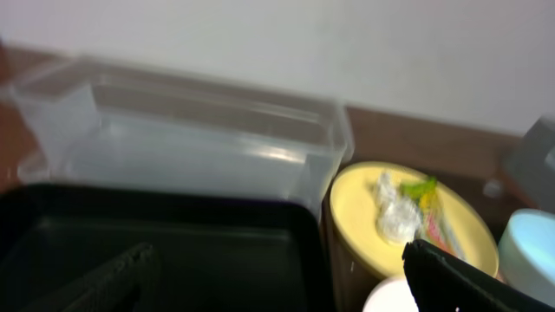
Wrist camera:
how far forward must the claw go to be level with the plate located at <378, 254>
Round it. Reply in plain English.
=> Around 6 inches to go.
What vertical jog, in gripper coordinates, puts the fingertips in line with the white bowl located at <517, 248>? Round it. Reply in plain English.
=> It's 5 inches down in the gripper's frame.
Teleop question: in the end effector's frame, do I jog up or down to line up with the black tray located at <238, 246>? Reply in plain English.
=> Shift down.
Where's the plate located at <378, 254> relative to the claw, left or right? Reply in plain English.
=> From what I can see, right.
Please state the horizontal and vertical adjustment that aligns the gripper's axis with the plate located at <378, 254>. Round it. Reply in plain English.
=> It's 4 inches right and 6 inches down.
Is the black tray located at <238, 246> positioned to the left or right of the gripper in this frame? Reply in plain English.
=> From what I can see, left.
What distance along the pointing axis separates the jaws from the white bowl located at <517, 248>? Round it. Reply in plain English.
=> 5 inches forward.
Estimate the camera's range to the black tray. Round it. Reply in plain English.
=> Maybe 11 inches.
